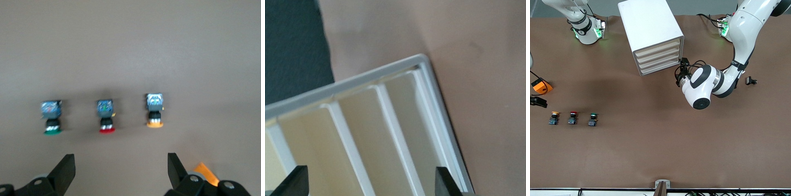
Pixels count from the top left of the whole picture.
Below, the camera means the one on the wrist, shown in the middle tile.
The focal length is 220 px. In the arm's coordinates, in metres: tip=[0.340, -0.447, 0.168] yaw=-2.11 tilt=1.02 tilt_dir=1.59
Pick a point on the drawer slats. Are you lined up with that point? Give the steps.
Drawer slats: at (356, 144)
Spot straight below the gripper: (497, 100)
Offset right in the image ≈ -0.091 m
Offset up in the image ≈ -0.056 m
Image right, in the arm's axes = (cos(yaw), sin(yaw)) = (cos(-2.11), sin(-2.11)) = (-0.513, -0.858)
Image up, in the arm's axes = (-sin(yaw), cos(yaw)) = (0.858, -0.513)
Move = offset right · image right + offset up · image up = -0.091 · (-0.513, -0.858) + (-0.056) · (0.858, -0.513) = (-0.001, 0.107) m
New position = tip + move = (0.340, -0.447) + (-0.001, 0.107) = (0.339, -0.340) m
Distance to move = √((-0.001)² + 0.107²) = 0.107 m
Lined up (within 0.02 m)? 0.107 ≥ 0.02, so no
